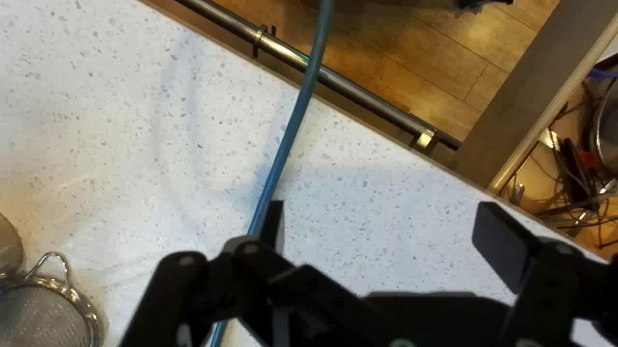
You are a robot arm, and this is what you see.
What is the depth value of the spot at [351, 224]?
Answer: It's 283 millimetres away.
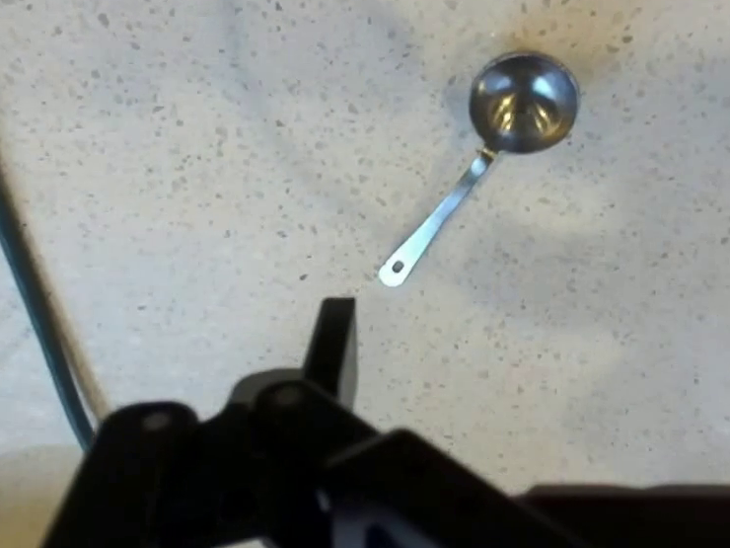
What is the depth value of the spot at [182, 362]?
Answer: It's 377 millimetres away.
